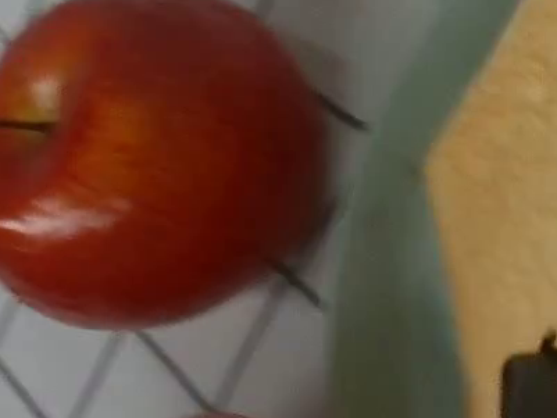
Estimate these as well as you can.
The front-to-back separation from pixel (477, 68) back to pixel (265, 297) is 50mm.
The front-to-back separation from pixel (407, 50) back to pixel (135, 413) is 50mm.
Pixel (278, 149) has a depth from the camera of 285mm.
The camera sees pixel (317, 381) at a depth of 307mm.
The image puts pixel (114, 82) at a depth of 274mm.
Going straight from pixel (278, 149) to pixel (317, 381) covers 60mm.
Measured in 3D, the distance from pixel (477, 68) to pixel (265, 297) is 87mm.
